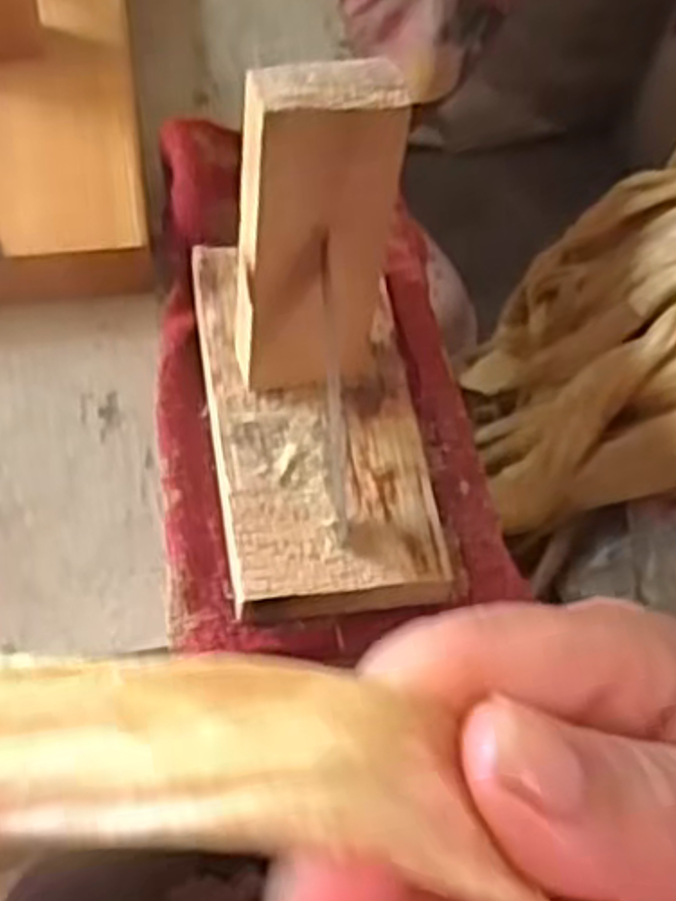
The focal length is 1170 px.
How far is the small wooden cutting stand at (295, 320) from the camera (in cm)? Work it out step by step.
Endpoints: (284, 66), (351, 615)
True size: about 17.3 cm
Apparent size = sqrt((351 - 284)^2 + (615 - 66)^2) = 553 px
Depth = focal length * true size / apparent size = 1170 * 17.3 / 553 = 36.6 cm
